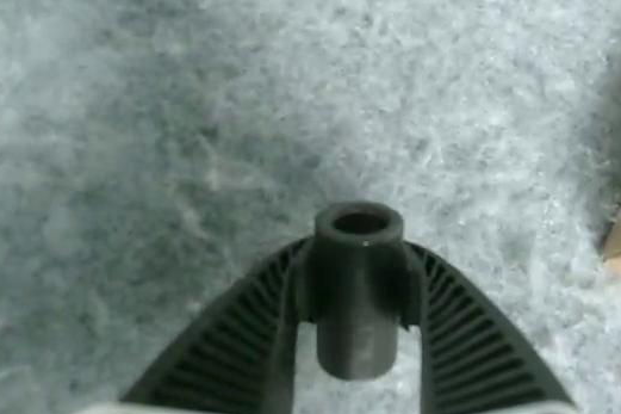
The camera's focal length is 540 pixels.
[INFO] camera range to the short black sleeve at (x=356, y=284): 4.4 in
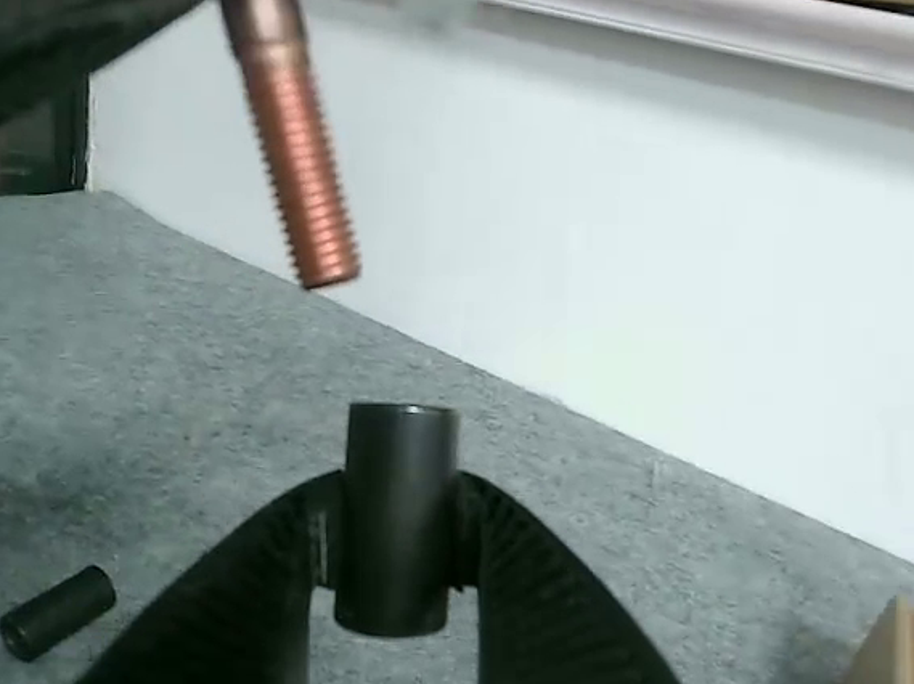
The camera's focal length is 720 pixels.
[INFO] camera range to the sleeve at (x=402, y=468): 4.1 in
